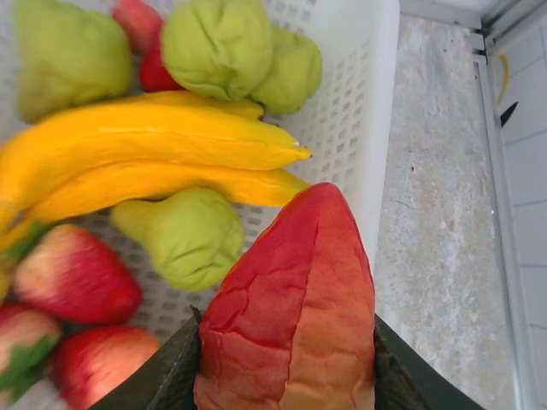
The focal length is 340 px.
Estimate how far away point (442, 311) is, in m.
0.30
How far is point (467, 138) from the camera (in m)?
0.35
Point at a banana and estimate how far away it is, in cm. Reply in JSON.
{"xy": [103, 187], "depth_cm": 21.4}
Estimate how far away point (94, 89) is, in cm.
21.5
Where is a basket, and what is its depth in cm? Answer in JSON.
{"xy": [343, 124], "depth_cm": 22.3}
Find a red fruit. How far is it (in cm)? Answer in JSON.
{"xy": [71, 277], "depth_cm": 19.0}
